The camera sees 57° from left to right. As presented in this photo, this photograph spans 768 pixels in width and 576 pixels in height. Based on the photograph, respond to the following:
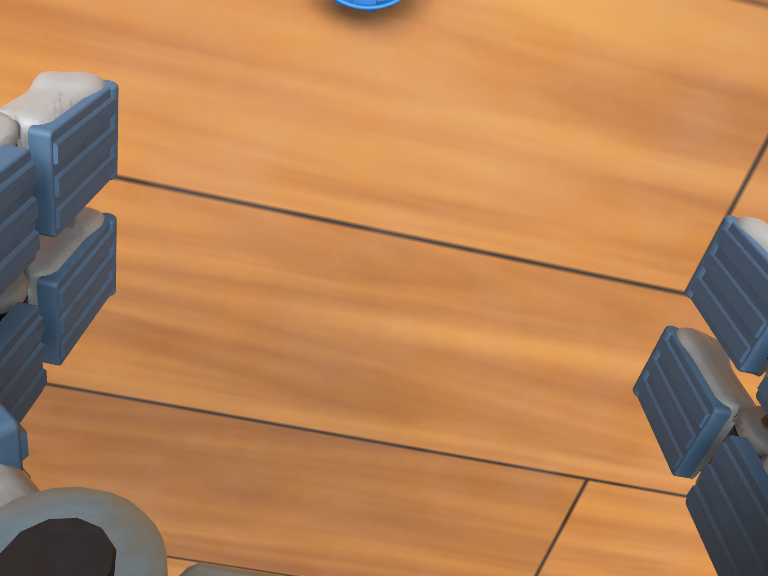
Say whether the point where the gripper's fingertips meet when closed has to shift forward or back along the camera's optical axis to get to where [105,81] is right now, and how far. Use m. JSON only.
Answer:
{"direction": "back", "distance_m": 0.019}

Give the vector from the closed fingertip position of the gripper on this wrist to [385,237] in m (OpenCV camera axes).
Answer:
(-0.004, -0.014, 0.153)

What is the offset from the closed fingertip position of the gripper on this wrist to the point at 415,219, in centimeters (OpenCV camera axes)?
(0.9, -2.1, 14.8)

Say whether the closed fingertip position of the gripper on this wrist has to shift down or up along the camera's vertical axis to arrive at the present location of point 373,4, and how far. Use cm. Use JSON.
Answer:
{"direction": "up", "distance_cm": 9.0}

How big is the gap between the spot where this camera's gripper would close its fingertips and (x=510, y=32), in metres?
0.143

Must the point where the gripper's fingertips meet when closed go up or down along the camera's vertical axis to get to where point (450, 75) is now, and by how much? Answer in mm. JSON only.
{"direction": "up", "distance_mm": 72}

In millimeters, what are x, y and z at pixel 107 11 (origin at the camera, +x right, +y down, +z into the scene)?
(-100, -100, 255)

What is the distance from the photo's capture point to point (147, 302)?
0.322 meters

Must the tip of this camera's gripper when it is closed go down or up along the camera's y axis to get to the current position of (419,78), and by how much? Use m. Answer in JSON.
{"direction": "up", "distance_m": 0.072}

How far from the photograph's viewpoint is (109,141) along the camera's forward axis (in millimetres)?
131

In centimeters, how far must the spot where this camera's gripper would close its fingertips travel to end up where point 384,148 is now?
14.0

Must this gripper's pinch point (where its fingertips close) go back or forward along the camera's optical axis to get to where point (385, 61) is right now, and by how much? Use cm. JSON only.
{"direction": "forward", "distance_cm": 11.4}

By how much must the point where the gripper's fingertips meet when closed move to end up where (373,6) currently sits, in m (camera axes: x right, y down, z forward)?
(-0.008, -0.089, 0.091)

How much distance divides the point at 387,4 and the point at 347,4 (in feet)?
0.045

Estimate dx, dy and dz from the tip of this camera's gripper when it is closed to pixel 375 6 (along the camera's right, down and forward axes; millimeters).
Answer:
(-8, -89, 91)

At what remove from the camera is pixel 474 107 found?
27.1 cm

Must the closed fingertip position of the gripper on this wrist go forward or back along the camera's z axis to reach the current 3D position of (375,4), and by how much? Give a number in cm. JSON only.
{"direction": "forward", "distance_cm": 9.2}

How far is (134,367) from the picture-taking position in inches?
13.48
